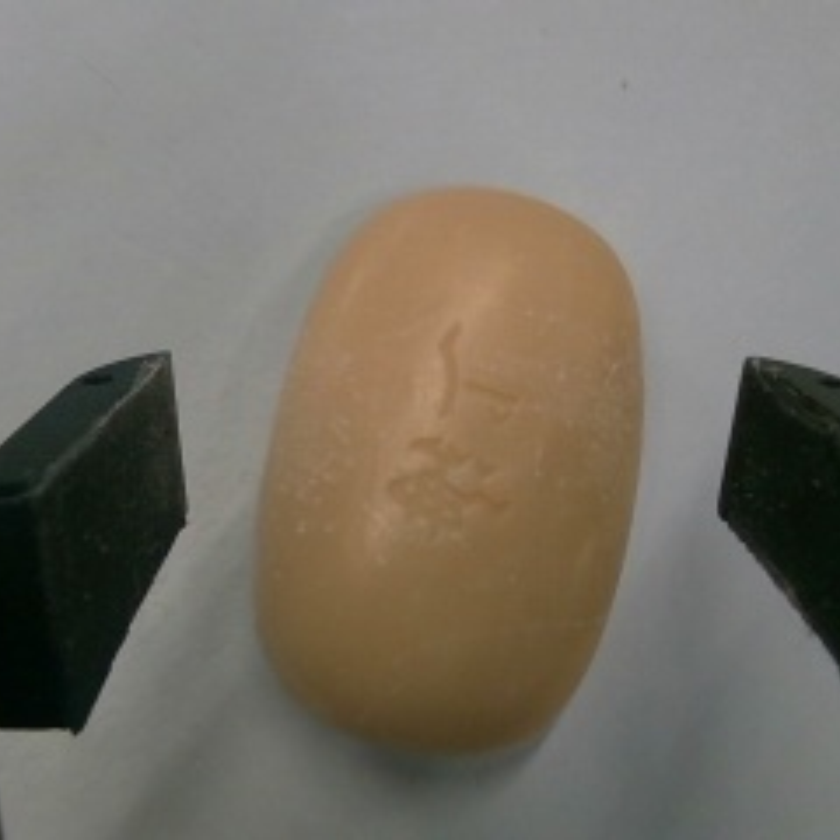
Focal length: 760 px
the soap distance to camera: 11 cm
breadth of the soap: 6 cm
